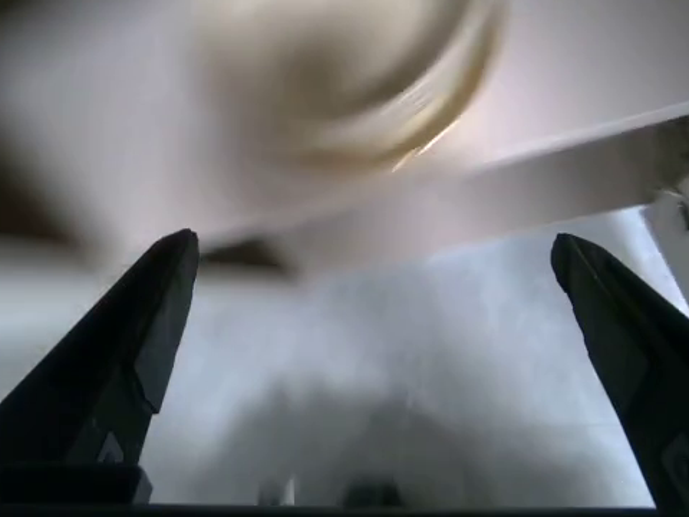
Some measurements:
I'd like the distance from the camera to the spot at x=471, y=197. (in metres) 0.559
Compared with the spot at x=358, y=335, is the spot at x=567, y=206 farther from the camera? No
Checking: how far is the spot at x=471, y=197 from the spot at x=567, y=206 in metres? 0.106
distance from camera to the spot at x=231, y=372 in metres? 0.792
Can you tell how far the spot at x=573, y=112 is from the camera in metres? 0.249
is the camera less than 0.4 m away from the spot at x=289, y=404 No
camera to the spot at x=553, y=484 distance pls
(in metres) 0.622
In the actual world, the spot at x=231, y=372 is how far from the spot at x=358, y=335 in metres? 0.231
